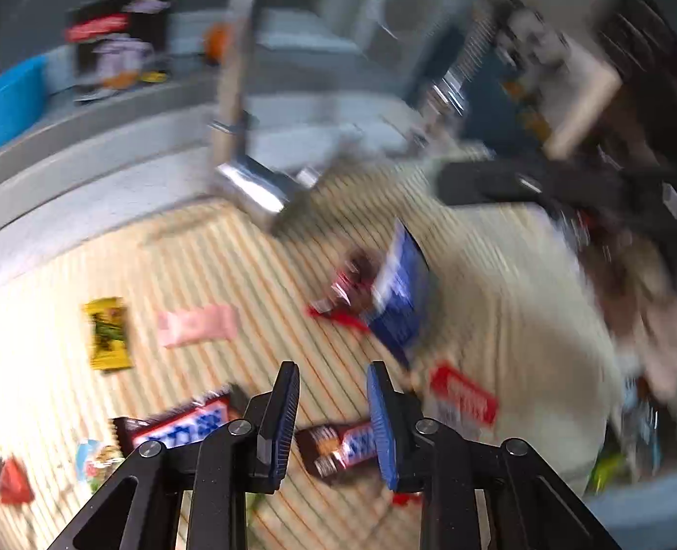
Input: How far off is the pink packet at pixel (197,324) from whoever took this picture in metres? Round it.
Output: 0.17 m
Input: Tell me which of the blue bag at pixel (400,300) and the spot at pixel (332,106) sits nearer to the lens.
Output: the blue bag at pixel (400,300)
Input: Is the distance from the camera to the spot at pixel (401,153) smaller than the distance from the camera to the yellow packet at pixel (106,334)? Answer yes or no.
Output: no
